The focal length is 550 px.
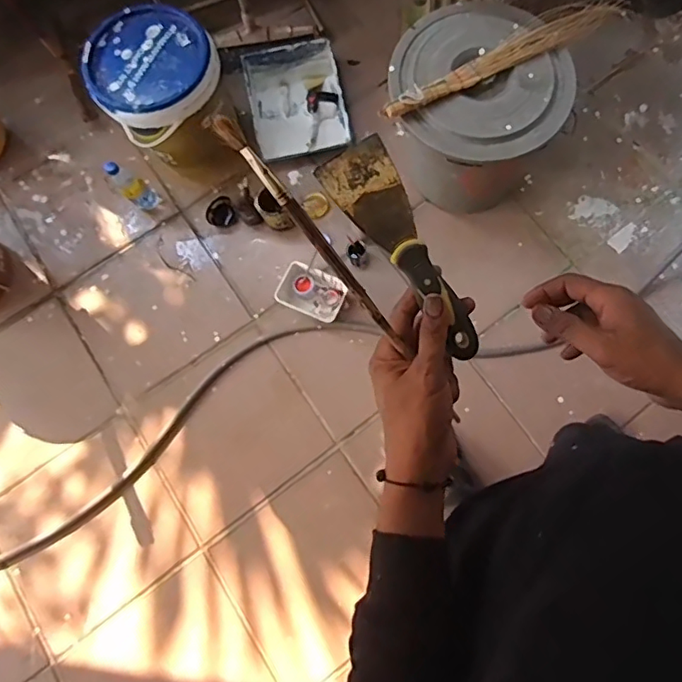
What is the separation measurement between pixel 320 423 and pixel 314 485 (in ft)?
0.48

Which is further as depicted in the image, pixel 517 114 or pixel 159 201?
pixel 159 201

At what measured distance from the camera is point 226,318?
1.50 meters

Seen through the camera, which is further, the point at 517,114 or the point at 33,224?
the point at 33,224

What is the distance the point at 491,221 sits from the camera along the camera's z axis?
57.31 inches

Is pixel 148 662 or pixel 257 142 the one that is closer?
pixel 148 662

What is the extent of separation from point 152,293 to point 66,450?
1.412ft

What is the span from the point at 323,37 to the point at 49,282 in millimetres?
1032

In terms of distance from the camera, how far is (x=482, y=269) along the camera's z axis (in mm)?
1436

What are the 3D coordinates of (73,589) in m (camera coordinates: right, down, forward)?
(-0.603, 0.554, 1.436)

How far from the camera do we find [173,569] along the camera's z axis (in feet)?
4.70

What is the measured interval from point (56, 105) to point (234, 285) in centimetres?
69.6

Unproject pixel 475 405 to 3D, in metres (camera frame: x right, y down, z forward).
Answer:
(0.342, 0.154, 1.387)

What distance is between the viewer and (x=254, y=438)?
1452mm

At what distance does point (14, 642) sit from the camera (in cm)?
141.3

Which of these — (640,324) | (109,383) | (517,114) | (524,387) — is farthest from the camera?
(109,383)

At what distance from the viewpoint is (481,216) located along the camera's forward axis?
146.1 centimetres

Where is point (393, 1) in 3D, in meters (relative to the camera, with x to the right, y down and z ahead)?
(0.157, -1.025, 1.522)

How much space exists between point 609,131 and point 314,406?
112.0 centimetres

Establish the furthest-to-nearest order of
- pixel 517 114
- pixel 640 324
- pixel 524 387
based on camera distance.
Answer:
pixel 524 387 > pixel 517 114 > pixel 640 324

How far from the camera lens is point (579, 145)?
144.5cm

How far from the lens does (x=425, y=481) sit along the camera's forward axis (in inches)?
16.60

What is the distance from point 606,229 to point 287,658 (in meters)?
1.30
